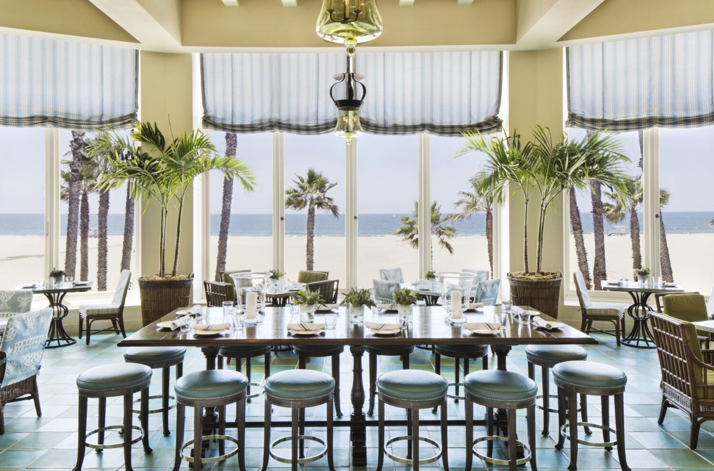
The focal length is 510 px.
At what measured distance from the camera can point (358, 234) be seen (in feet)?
23.1

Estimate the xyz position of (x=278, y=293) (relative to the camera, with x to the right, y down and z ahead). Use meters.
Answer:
(-0.85, 0.63, 5.46)

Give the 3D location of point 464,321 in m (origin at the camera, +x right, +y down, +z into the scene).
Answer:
(0.67, 0.53, 3.14)

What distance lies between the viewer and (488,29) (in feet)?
20.7

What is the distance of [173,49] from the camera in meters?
6.39

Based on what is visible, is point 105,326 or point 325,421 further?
point 105,326

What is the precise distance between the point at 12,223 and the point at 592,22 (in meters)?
14.0

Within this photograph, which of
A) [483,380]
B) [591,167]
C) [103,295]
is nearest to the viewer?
[483,380]

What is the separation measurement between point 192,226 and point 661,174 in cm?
612

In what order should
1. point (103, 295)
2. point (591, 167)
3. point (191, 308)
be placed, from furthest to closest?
point (103, 295) > point (591, 167) > point (191, 308)

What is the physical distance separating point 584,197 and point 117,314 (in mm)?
6124

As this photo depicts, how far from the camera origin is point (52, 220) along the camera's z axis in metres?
6.61

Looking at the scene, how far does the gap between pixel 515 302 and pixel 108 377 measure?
4555mm

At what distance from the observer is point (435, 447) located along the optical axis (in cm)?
313

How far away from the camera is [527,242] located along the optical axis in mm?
6314

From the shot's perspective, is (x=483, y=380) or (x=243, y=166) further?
(x=243, y=166)

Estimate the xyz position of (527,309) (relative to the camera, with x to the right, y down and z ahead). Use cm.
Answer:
(117, 51, 348)

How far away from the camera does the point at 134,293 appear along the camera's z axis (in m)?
7.03

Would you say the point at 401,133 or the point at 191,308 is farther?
the point at 401,133

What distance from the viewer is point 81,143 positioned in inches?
267

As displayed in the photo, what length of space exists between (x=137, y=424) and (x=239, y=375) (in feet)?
4.14

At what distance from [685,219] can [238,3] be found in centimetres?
633

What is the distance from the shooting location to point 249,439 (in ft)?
10.7
